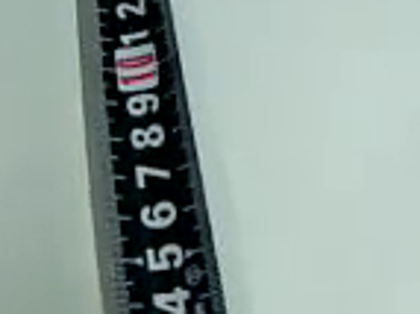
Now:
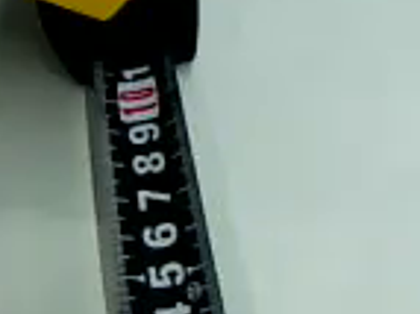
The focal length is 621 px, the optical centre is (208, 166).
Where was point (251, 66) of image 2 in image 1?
out of view
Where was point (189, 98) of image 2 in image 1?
out of view
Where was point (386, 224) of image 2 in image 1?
out of view
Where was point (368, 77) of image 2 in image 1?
out of view
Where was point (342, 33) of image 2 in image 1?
out of view
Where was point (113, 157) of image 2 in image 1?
out of view
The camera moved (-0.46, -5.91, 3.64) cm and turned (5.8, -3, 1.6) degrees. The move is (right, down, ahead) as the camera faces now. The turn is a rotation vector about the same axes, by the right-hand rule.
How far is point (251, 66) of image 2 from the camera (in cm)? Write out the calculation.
In image 1: out of view, so can't triangulate
Estimated depth ≈ 17.9 cm
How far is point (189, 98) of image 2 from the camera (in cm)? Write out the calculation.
In image 1: out of view, so can't triangulate
Estimated depth ≈ 17.5 cm
